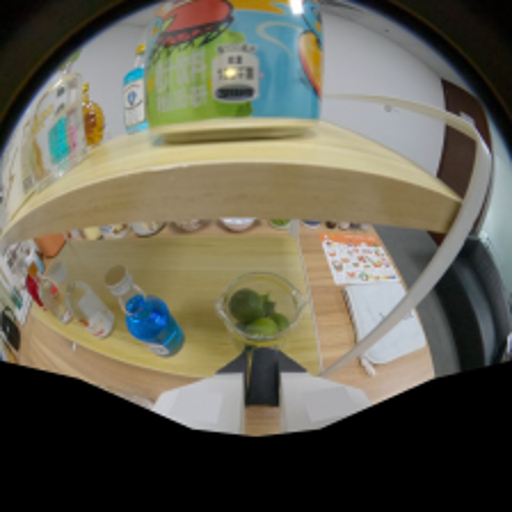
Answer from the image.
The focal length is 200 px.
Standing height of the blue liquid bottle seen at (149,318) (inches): 3.9
